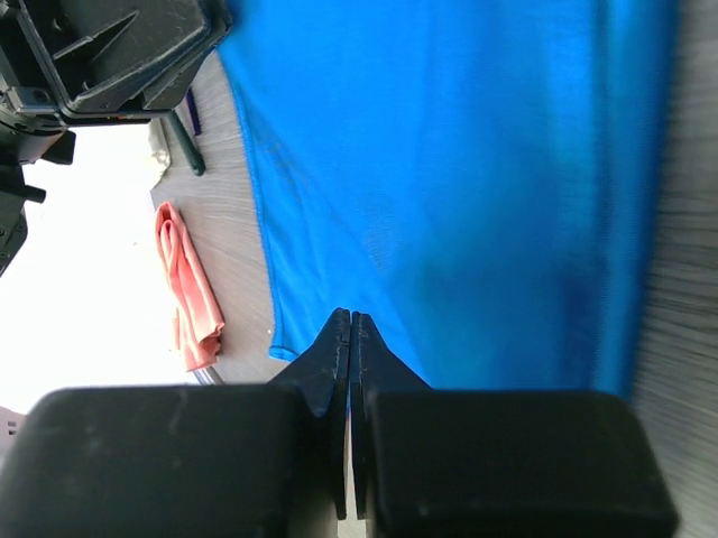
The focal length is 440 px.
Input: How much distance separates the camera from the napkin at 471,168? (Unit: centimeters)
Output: Around 13.6 centimeters.
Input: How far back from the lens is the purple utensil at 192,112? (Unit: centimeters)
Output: The camera is 38.0 centimeters from the purple utensil at 192,112.
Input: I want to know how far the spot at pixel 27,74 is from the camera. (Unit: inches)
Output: Roughly 8.0 inches from the viewpoint.
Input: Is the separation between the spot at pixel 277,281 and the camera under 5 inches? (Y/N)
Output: N
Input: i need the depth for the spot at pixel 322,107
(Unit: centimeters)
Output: I'd say 19.7 centimeters.
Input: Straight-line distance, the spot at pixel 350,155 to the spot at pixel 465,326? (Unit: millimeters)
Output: The distance is about 88 millimeters.
